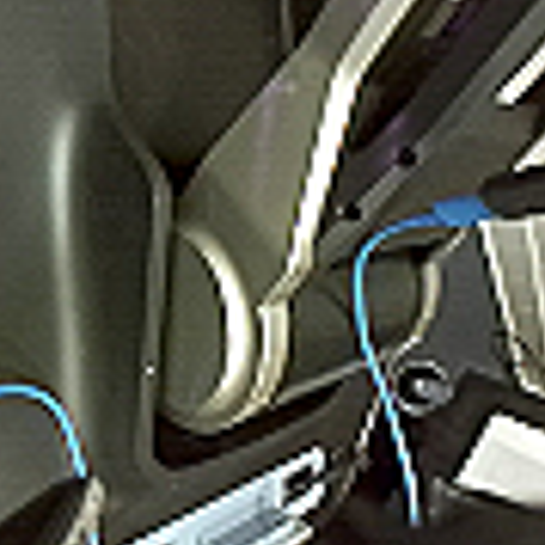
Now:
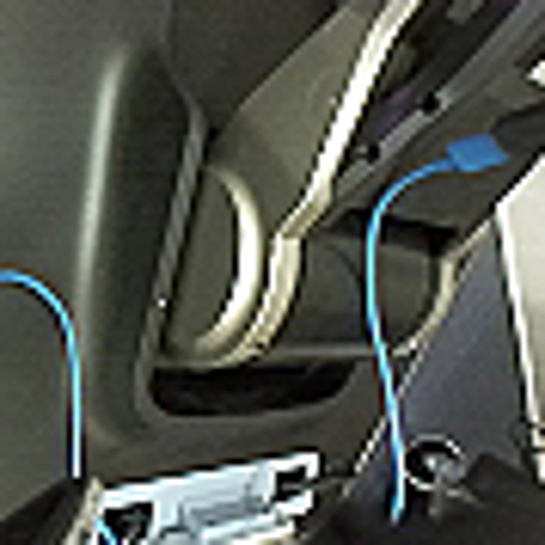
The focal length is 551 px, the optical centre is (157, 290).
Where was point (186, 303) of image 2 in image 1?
[178, 368]
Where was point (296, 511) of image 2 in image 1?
[309, 505]
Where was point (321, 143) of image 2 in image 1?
[298, 207]
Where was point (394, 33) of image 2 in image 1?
[359, 80]
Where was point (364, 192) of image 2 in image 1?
[347, 246]
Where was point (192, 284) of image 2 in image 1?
[181, 349]
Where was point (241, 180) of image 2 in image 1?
[217, 245]
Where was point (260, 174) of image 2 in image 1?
[235, 236]
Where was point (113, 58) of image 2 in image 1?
[61, 124]
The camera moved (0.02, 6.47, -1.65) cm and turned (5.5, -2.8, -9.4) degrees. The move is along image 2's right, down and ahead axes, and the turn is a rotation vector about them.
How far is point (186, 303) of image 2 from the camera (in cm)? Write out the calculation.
In image 1: (178, 368)
Lens distortion: small
With the camera's turn undone = (178, 368) rotated by (-5.5, 2.8, 9.4) degrees = (188, 428)
Shift in y = 428 − 303 = 125 px
Pixels from centre = 428 − 290 = 138 px
Depth = (focal length × move down − pixels from centre × move ahead) / shift = (551 × 6.47 − 138 × (-1.65)) / 125 = (3564.97 − (-227.7)) / 125 = 3792.67 / 125 = 30.3 cm
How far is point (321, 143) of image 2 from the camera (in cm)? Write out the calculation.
In image 1: (298, 207)
Lens distortion: small
With the camera's turn undone = (298, 207) rotated by (-5.5, 2.8, 9.4) degrees = (333, 286)
Shift in y = 286 − 143 = 143 px
Pixels from centre = 286 − 290 = -4 px
Depth = (focal length × move down − pixels from centre × move ahead) / shift = (551 × 6.47 − (-4) × (-1.65)) / 143 = (3564.97 − 6.6) / 143 = 3558.37 / 143 = 24.9 cm
